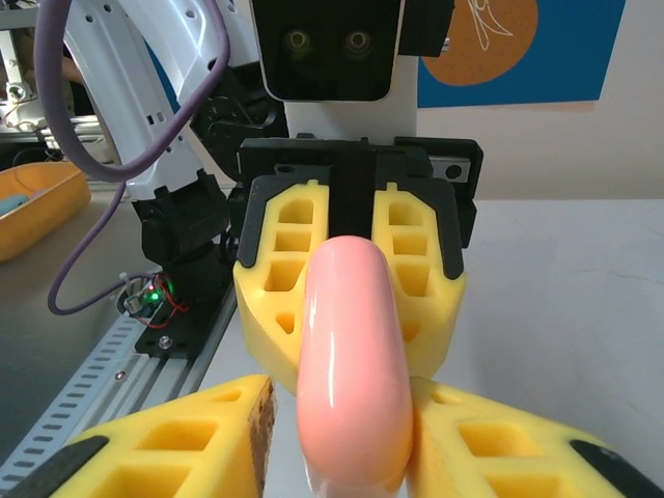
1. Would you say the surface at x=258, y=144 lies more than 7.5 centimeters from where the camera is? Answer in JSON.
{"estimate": true}
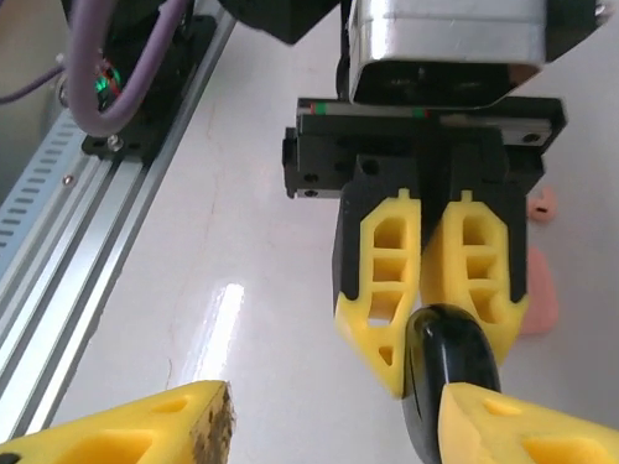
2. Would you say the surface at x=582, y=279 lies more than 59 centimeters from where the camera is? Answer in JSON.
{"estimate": false}
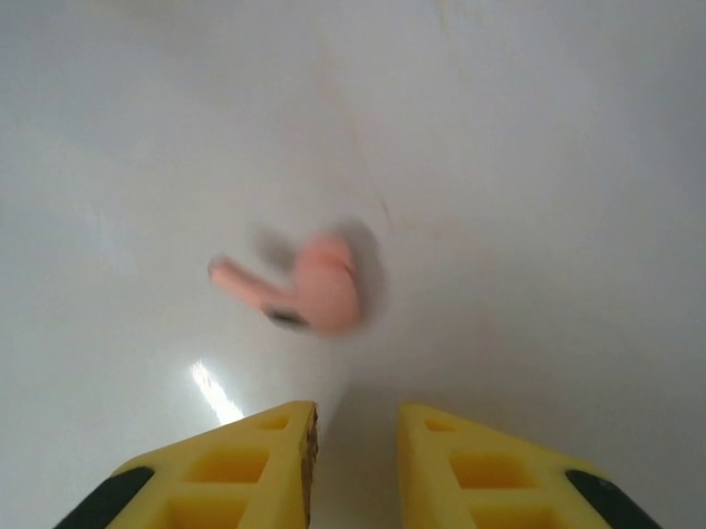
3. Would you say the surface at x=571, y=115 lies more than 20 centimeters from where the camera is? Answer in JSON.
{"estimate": false}
